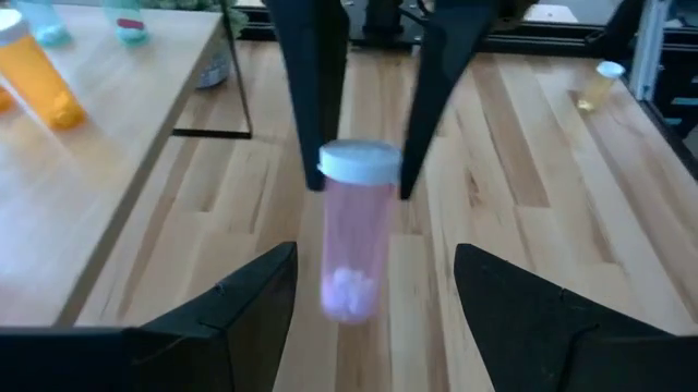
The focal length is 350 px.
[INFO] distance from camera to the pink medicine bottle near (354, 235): 0.119 meters
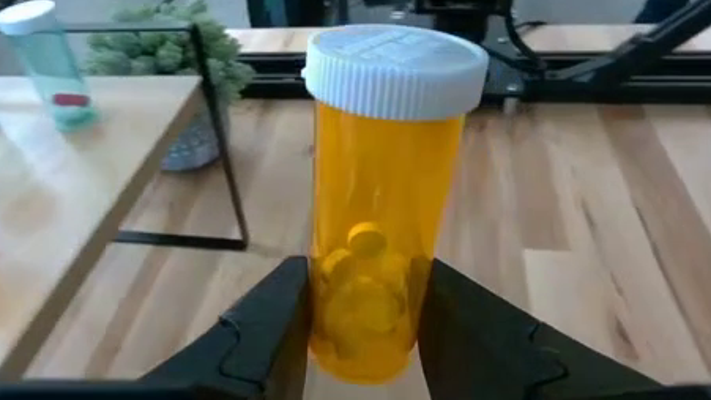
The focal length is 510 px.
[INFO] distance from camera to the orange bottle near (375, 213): 0.082 meters
